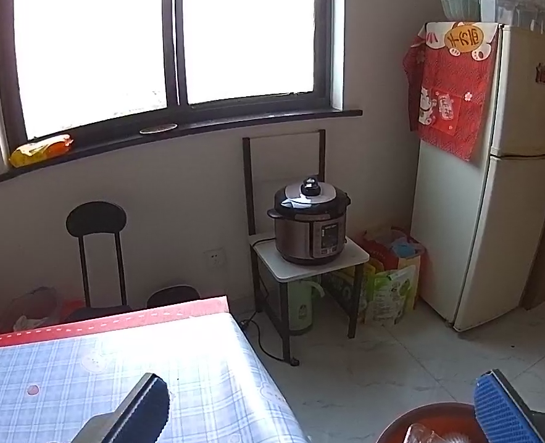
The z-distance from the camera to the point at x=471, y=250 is 1.40 m.
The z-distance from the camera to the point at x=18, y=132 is 1.25 m.
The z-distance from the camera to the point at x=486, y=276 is 1.45 m.
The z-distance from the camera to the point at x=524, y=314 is 1.63 m.
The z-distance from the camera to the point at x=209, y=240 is 1.63 m.
